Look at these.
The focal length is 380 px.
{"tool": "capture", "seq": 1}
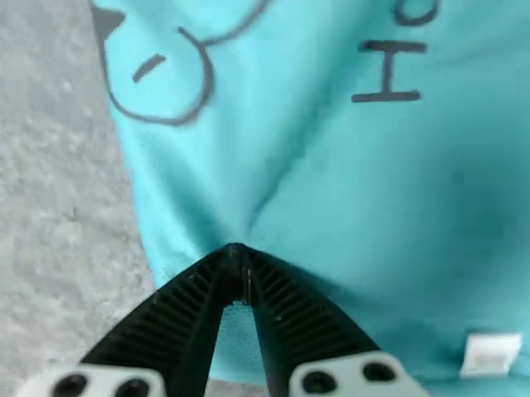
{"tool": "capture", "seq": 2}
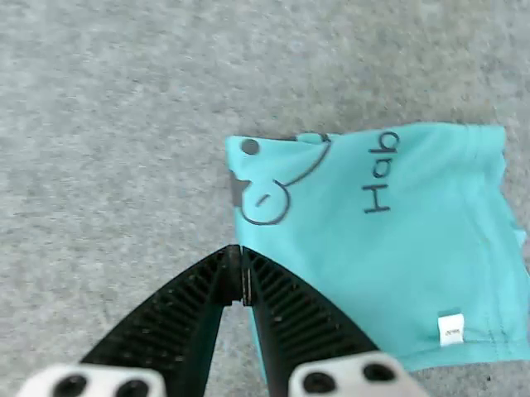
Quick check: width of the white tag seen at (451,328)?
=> About 1.4 centimetres.
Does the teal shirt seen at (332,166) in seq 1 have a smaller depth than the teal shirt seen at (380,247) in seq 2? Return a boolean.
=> True
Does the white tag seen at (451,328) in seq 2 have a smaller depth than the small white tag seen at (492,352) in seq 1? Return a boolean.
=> False
